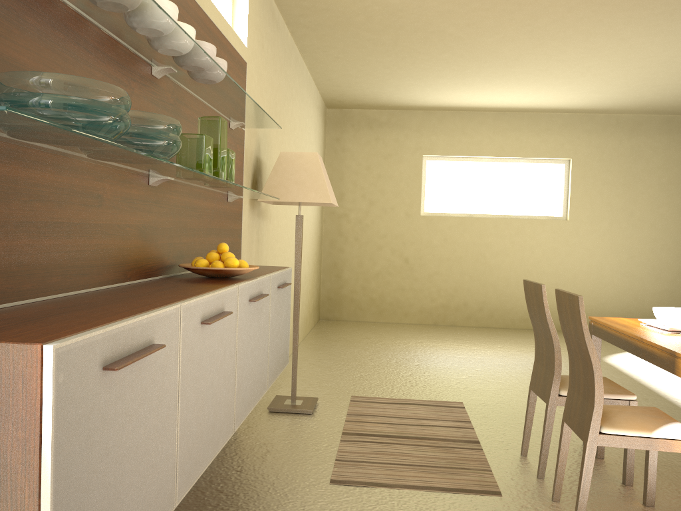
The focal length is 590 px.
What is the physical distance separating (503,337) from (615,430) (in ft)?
16.7

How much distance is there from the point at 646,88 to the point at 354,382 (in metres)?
4.75

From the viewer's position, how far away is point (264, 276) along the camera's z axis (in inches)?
105

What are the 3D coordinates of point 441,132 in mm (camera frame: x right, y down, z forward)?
(1402, -1717, 8206)

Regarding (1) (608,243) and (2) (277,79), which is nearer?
(2) (277,79)

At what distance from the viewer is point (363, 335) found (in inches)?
285

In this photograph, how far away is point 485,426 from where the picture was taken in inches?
154

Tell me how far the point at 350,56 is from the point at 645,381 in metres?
4.13

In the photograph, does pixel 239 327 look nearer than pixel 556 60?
Yes

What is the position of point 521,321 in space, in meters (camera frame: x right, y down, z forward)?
(2.52, 0.91, 8.20)

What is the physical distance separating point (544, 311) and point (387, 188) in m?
5.41

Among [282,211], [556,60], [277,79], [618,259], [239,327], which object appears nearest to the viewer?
[239,327]

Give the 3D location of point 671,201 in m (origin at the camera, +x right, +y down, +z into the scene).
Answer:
(4.48, -0.73, 7.99)

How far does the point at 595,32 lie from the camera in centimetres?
494

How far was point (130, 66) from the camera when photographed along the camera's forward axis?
2008 millimetres

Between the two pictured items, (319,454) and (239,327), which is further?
(319,454)

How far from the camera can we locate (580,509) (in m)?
2.49

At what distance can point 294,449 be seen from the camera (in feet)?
11.1

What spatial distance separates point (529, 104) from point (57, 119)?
7.31 m

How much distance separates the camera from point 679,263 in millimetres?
8006

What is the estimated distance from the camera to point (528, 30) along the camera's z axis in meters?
4.95

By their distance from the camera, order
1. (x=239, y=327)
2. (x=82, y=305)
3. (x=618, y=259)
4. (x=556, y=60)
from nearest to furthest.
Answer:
1. (x=82, y=305)
2. (x=239, y=327)
3. (x=556, y=60)
4. (x=618, y=259)

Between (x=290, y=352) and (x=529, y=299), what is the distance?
312cm
